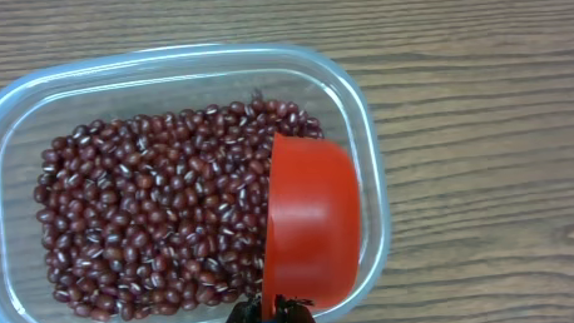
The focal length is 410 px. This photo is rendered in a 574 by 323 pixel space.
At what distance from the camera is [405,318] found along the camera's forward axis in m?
0.229

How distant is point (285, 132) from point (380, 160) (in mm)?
54

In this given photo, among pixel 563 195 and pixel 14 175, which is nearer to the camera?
pixel 14 175

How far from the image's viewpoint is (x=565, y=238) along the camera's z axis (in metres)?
0.249

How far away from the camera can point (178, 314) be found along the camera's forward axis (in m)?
0.170

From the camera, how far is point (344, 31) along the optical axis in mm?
254

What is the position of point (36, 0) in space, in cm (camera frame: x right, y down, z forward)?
(-14.4, -9.3, 23.5)

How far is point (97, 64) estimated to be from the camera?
0.516 feet

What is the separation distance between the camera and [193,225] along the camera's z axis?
0.175 metres

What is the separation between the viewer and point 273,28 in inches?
9.79

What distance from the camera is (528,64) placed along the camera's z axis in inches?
10.46

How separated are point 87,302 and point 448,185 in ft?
0.663

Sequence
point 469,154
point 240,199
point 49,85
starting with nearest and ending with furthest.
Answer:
1. point 49,85
2. point 240,199
3. point 469,154

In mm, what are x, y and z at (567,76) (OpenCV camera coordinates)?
(183, -55, 268)

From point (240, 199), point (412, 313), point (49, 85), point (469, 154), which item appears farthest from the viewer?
point (469, 154)

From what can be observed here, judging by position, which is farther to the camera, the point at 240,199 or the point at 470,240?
the point at 470,240

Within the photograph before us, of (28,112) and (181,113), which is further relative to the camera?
(181,113)

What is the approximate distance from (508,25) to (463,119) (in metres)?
0.073

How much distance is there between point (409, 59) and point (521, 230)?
0.126 meters

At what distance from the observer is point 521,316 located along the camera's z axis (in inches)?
9.35

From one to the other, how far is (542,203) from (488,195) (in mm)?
36

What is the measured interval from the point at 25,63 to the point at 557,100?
0.324 metres

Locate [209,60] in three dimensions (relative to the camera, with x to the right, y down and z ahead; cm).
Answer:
(-3.1, -4.0, 16.4)
